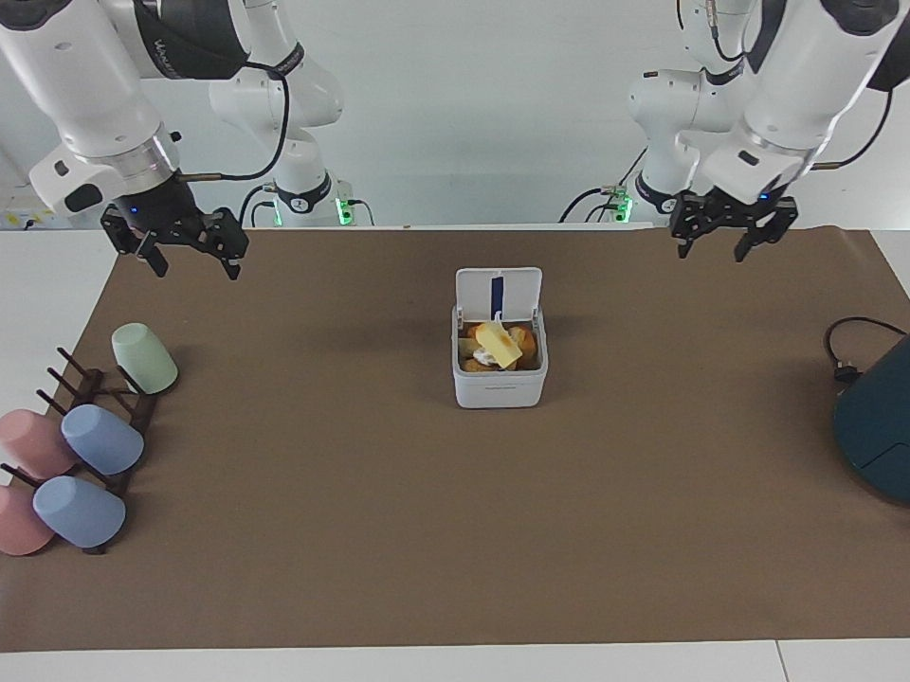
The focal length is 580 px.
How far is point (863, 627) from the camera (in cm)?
80.6
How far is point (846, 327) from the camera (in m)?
1.112
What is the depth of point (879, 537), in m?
0.878
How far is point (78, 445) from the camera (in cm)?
83.3
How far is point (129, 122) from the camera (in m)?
0.528
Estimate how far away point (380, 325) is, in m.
1.090
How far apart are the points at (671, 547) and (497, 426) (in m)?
0.323
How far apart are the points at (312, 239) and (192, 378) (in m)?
0.374
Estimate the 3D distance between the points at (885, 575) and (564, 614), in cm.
47.7
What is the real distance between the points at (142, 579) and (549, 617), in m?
0.574
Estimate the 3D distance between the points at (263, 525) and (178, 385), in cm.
30.9
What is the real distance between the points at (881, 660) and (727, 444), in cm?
34.1
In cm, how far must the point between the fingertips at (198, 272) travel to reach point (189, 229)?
9.4
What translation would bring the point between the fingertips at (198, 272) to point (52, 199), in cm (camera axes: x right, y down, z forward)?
-3.4, -4.3, -20.2
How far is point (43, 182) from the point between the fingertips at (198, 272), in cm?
21.0
